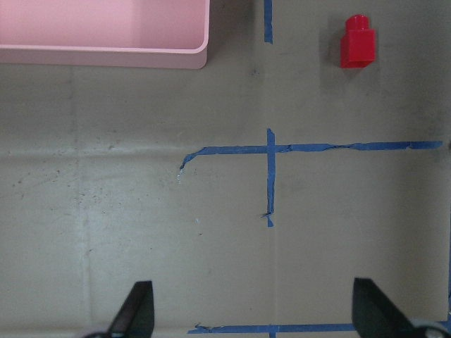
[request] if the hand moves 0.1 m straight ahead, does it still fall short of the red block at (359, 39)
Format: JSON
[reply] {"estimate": true}
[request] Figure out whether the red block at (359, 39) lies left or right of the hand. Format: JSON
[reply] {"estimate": "right"}
